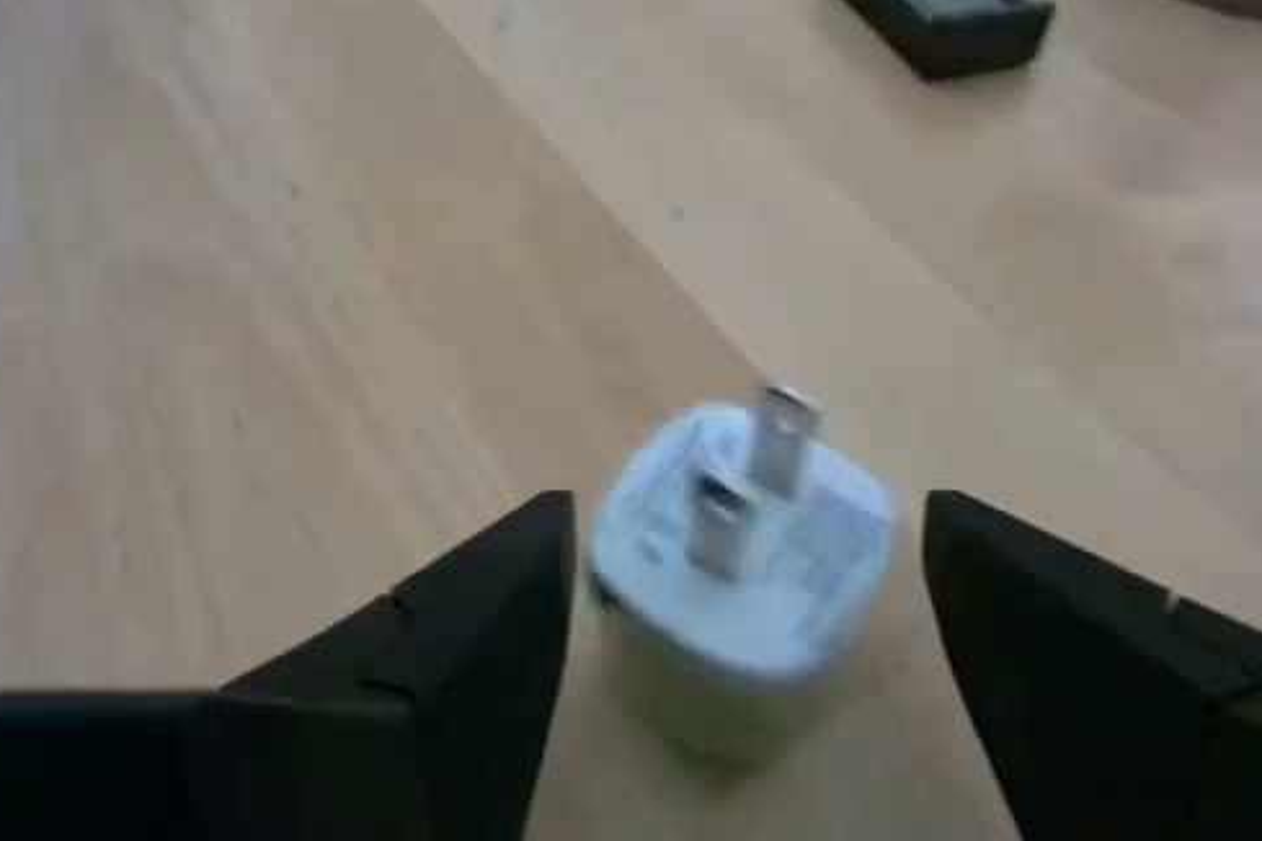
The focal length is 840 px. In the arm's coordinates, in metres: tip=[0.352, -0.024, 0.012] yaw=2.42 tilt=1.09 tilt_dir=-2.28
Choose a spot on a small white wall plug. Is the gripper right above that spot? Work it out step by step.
Small white wall plug: at (739, 576)
Going straight down, the gripper lands at: (748, 522)
Error right in the image ≈ -0.002 m
Error up in the image ≈ -0.017 m
Image right, in the arm's axes = (cos(yaw), sin(yaw)) = (cos(2.42), sin(2.42)) = (-0.751, 0.661)
Image up, in the arm's axes = (-sin(yaw), cos(yaw)) = (-0.661, -0.751)
Move = error right × image right + error up × image up = -0.002 × (-0.751, 0.661) + (-0.017) × (-0.661, -0.751) = (0.013, 0.011) m
Target = tip + move = (0.352, -0.024) + (0.013, 0.011) = (0.365, -0.013) m
Length of the move = √(0.013² + 0.011²) = 0.017 m
Lined up (within 0.02 m)? 0.017 < 0.02, so yes
